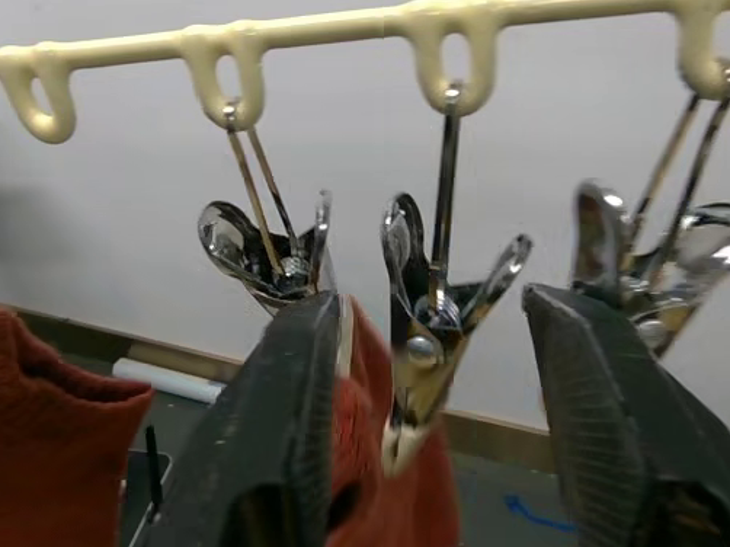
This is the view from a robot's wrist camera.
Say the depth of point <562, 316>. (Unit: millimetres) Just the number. 86
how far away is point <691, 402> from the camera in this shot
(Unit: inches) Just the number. 2.7
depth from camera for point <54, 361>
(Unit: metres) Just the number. 0.193
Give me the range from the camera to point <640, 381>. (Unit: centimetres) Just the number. 7.0
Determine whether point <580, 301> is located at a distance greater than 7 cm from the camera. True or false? true
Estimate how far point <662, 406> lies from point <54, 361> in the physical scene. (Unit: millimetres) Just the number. 188
